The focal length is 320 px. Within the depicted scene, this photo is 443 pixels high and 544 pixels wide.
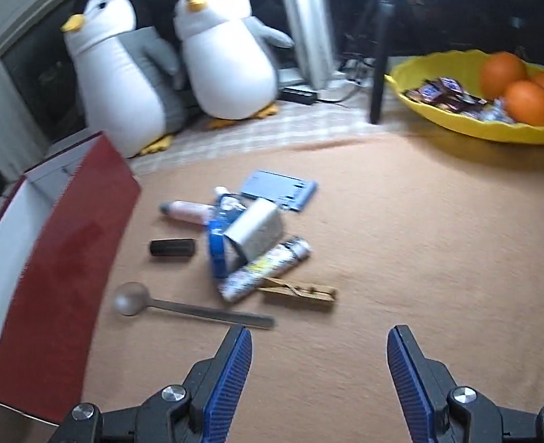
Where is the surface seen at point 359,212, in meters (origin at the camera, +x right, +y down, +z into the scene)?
(0.080, -0.009, 0.288)

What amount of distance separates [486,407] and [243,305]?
0.216 m

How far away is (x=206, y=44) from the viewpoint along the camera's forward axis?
376 millimetres

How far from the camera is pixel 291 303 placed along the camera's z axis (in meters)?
0.247

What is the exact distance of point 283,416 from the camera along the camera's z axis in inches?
7.52

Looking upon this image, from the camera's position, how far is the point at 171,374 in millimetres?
233

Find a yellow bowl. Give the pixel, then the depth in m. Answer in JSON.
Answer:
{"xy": [473, 127], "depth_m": 0.275}

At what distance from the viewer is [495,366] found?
6.50 inches

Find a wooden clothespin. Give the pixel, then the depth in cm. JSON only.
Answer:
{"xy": [301, 292], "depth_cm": 23.9}

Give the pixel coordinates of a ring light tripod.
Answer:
(379, 59)

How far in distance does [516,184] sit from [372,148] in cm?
16.5

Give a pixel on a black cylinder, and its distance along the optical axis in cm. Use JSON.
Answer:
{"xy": [172, 248], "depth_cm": 30.8}

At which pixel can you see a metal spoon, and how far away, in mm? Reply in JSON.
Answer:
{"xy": [181, 305], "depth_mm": 270}

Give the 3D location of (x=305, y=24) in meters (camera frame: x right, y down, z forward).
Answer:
(0.037, -0.281, 0.397)

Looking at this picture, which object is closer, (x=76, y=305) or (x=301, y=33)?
(x=76, y=305)

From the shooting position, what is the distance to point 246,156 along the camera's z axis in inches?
15.51

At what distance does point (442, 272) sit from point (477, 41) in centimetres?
44.4

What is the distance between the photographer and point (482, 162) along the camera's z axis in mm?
289

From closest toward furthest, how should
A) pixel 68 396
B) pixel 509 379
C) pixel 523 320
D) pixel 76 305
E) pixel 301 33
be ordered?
pixel 509 379, pixel 523 320, pixel 68 396, pixel 76 305, pixel 301 33

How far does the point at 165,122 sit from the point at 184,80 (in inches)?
2.79

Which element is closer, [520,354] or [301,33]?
[520,354]

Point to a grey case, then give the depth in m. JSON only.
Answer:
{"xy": [257, 226], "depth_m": 0.267}

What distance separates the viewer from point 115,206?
354mm
